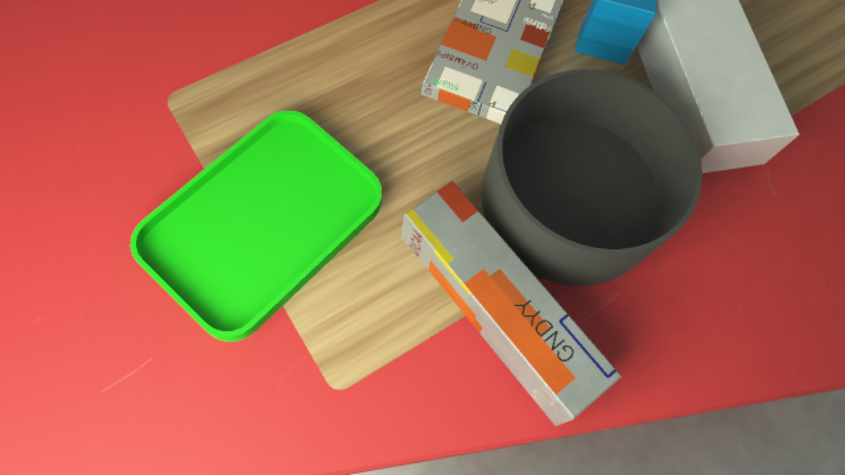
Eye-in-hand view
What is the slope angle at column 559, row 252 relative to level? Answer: 90°.
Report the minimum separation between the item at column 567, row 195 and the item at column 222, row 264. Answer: 0.06 meters.
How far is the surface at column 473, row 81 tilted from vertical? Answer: 90°.
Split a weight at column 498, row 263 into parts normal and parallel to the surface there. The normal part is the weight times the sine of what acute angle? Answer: 90°.
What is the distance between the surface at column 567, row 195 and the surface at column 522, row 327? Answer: 0.10 meters.
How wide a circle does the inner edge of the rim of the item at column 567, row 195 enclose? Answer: 0.11 meters.
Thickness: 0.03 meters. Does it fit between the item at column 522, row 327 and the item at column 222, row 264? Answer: No.
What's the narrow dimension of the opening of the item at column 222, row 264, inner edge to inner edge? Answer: 0.08 meters.
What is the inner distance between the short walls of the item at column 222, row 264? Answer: 0.12 meters.
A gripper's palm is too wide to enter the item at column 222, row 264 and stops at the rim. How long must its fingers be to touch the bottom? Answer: 0.01 meters.
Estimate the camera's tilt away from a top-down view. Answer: 22°.
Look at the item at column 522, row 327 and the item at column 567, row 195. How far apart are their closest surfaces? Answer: 0.01 meters.
